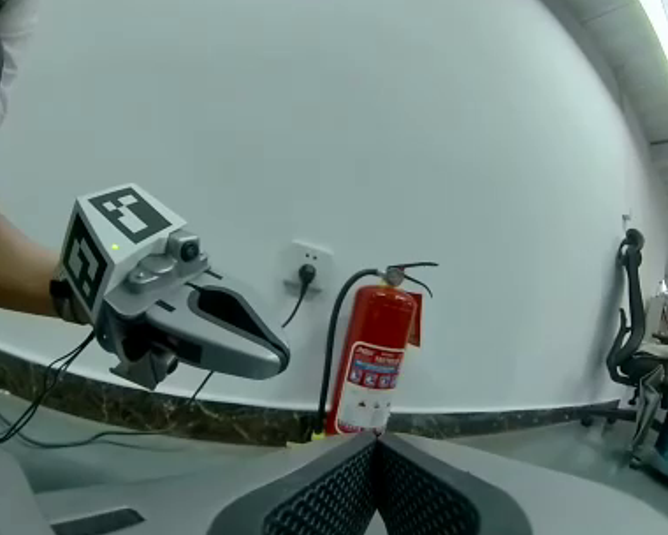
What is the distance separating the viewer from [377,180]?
23.99 inches

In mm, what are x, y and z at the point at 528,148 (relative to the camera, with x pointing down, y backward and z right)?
(-451, -769, 673)

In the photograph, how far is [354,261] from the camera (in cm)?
59.5

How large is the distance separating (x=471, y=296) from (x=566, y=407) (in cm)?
102.4

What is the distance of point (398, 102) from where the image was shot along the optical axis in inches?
24.50

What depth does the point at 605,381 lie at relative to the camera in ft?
3.56

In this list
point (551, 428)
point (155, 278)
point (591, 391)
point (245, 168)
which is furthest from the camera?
point (591, 391)

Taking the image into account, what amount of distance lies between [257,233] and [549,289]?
1026 millimetres

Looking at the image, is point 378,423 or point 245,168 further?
point 245,168

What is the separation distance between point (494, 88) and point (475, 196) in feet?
1.40

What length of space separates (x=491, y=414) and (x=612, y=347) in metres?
0.98

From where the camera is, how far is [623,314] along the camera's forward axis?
0.94 metres

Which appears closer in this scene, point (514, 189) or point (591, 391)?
point (514, 189)

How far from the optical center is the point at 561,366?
880mm

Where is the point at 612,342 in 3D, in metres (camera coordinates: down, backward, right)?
(0.422, -1.066, 1.721)

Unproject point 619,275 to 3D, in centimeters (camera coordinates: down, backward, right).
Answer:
(-1.0, -106.7, 171.8)

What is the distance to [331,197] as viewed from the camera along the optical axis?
1.903 feet

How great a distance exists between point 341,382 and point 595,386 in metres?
1.71

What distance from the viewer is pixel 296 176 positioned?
0.56m

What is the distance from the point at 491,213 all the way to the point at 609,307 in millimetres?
1200

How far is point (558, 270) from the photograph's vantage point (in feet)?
2.74

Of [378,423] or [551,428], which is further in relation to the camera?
[551,428]

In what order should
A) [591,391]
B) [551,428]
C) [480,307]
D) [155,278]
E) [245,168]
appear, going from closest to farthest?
[155,278], [245,168], [480,307], [551,428], [591,391]
